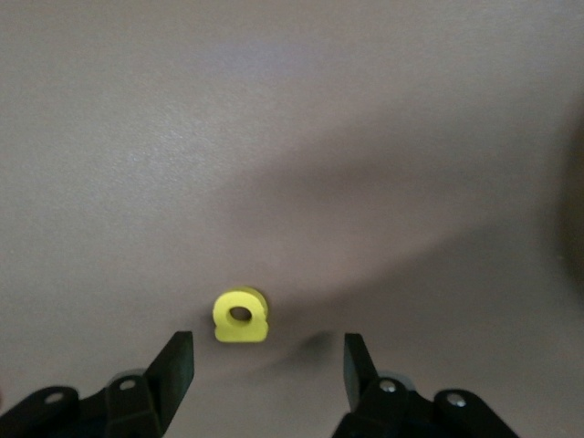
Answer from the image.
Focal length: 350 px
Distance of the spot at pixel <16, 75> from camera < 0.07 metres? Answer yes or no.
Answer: No.
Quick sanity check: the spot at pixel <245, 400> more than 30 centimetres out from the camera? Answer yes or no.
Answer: No.
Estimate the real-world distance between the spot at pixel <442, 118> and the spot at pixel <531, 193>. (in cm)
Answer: 5 centimetres.
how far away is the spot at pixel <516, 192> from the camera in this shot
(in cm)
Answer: 16 centimetres.
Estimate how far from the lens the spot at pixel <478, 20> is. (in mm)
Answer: 146 millimetres.
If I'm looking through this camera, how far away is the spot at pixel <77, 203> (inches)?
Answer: 7 inches.
